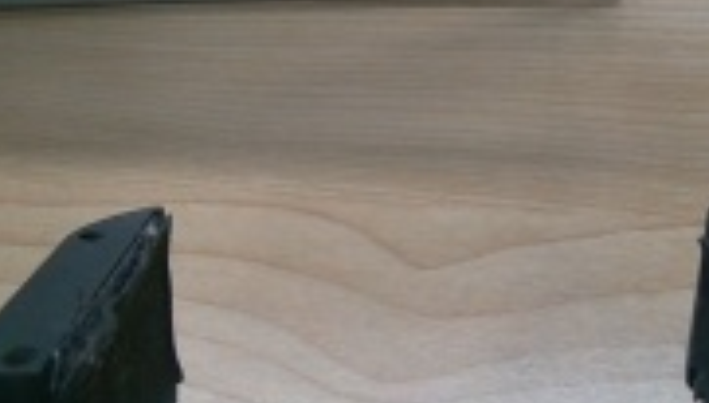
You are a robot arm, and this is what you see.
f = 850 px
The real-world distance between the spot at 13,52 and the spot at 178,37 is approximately 53mm.
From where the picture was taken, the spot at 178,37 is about 232mm away.
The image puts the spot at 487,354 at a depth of 157mm.
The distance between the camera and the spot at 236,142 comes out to 204mm.
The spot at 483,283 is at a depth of 166mm.
